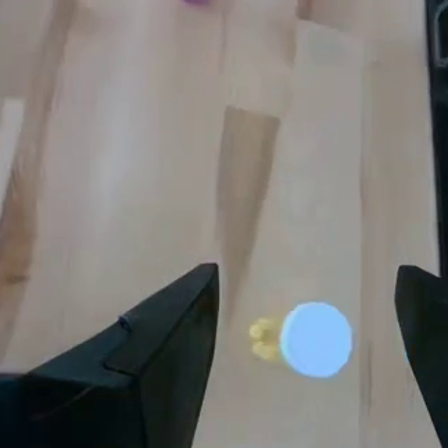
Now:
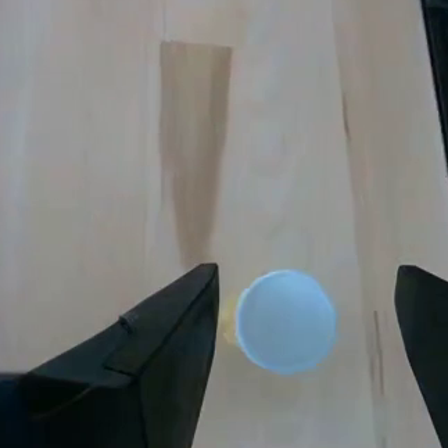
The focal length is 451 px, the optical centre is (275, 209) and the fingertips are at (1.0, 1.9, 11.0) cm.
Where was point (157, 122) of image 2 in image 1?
[217, 169]
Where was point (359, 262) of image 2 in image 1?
[363, 294]
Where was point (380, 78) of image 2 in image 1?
[392, 153]
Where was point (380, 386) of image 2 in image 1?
[368, 396]
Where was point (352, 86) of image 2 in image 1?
[369, 158]
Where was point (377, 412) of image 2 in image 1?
[363, 419]
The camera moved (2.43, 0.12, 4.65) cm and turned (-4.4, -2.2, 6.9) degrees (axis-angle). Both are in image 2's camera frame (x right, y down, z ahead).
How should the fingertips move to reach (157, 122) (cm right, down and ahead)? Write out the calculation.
Match in image 1: (217, 169)
Lens distortion: small
Without the rotation = (217, 169) rotated by (4.4, 2.2, -6.9) degrees = (228, 140)
Parallax in x = 228 - 157 = 71 px
Pixels from centre = 228 - 275 = -47 px
Depth = (focal length * move right - pixels from centre * move ahead) / parallax = (451 * 2.43 - (-47) * 4.65) / 71 = (1095.93 - (-218.55)) / 71 = 1314.48 / 71 = 18.5 cm
Right of the camera = (x - centre x) * depth / focal length = (157 - 275) * 18.5 / 451 = -4.8 cm
Down from the camera = (y - centre y) * depth / focal length = (122 - 209) * 18.5 / 451 = -3.6 cm
Offset = (right, down, depth) - fingertips = (-4.8, -3.6, 18.5) - (1.0, 1.9, 11.0) = (-5.8, -5.5, 7.5) cm
If I closed now, would that point be between the fingertips? no
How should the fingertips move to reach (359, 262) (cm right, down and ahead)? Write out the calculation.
Match in image 1: (363, 294)
Lens distortion: small
Without the rotation = (363, 294) rotated by (4.4, 2.2, -6.9) degrees = (388, 247)
Parallax in x = 388 - 359 = 29 px
Pixels from centre = 388 - 275 = 113 px
Depth = (focal length * move right - pixels from centre * move ahead) / parallax = (451 * 2.43 - 113 * 4.65) / 29 = (1095.93 - 525.45) / 29 = 570.48 / 29 = 19.7 cm
Right of the camera = (x - centre x) * depth / focal length = (359 - 275) * 19.7 / 451 = 3.7 cm
Down from the camera = (y - centre y) * depth / focal length = (262 - 209) * 19.7 / 451 = 2.3 cm
Offset = (right, down, depth) - fingertips = (3.7, 2.3, 19.7) - (1.0, 1.9, 11.0) = (2.7, 0.4, 8.7) cm
If I closed now, would that point be between the fingertips? no
